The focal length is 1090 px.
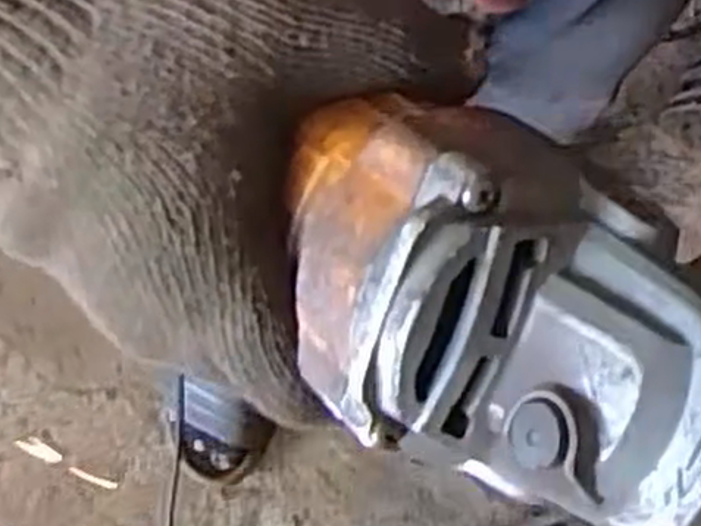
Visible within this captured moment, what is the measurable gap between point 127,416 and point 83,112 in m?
0.97

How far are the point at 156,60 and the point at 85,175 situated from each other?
2.9 centimetres

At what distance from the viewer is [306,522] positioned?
112.6cm

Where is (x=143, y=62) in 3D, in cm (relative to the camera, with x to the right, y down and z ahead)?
(-4.3, -4.2, 24.9)

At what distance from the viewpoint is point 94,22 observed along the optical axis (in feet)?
0.83

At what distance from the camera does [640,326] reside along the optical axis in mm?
202

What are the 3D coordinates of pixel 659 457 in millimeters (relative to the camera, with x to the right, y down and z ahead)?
(59, 37, 201)

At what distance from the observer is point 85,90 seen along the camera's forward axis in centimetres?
25.1

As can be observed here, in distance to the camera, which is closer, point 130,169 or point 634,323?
point 634,323

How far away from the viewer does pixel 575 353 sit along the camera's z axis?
0.682 ft

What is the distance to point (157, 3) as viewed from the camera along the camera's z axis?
0.25 meters

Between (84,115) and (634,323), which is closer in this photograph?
(634,323)

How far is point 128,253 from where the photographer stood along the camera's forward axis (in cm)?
25.2

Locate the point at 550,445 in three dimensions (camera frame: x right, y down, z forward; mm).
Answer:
(38, 35, 205)

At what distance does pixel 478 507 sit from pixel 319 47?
3.005ft

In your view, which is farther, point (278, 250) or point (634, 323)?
point (278, 250)

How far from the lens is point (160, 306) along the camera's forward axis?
0.25 metres

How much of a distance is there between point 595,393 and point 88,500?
102.0cm

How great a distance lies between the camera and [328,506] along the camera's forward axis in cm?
112.8

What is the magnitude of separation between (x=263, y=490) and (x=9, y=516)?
0.26m

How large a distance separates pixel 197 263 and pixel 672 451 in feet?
0.36
